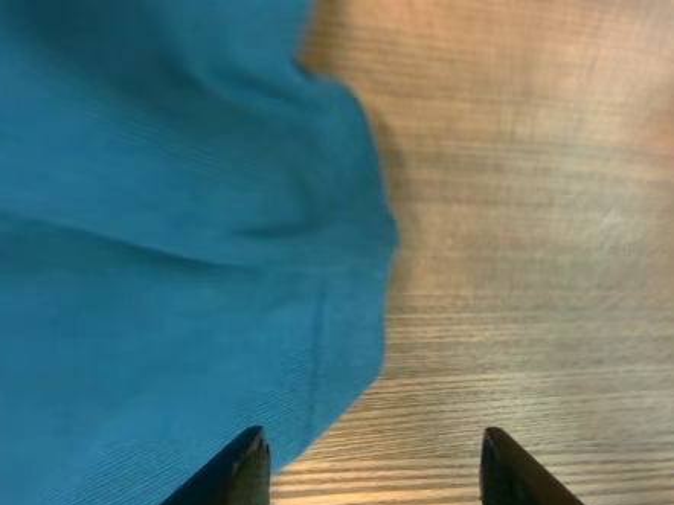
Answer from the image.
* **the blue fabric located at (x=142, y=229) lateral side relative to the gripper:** left
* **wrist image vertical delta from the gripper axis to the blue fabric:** up: 0.019 m
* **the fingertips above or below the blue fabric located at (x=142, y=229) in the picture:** below
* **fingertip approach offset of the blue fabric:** 0.070 m
